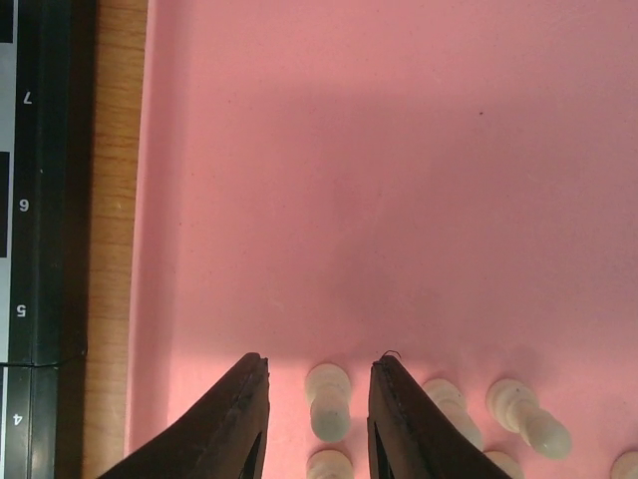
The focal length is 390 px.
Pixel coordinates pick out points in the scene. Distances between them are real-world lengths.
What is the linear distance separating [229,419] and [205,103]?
0.103 metres

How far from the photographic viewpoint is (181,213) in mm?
130

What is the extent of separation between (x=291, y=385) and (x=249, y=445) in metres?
0.058

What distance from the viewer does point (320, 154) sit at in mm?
130

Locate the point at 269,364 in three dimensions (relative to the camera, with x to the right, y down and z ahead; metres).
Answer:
(-0.017, 0.042, 0.132)

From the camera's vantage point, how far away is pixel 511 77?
13.0cm

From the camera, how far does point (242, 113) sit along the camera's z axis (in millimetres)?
129

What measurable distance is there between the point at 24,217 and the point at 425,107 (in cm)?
13.0

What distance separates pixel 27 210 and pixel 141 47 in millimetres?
63

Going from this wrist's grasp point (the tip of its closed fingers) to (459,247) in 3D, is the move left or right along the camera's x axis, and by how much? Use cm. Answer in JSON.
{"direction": "right", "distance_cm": 4.6}

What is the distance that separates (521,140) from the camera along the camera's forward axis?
131 millimetres

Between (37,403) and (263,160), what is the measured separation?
0.102 metres

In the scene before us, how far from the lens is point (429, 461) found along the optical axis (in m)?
0.051

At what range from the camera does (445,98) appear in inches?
5.13

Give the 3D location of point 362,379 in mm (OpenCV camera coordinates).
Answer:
(15, 48, 133)

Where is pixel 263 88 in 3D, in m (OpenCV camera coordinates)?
(-0.019, -0.050, 0.129)

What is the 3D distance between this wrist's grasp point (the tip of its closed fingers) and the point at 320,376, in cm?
3.7

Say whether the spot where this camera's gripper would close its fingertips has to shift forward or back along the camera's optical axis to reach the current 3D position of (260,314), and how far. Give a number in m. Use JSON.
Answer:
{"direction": "forward", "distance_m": 0.036}

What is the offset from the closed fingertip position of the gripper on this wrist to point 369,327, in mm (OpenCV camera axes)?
(16, -4, 37)

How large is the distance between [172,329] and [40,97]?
0.082 m

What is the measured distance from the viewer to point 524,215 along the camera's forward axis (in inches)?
5.20

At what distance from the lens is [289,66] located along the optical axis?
129 millimetres
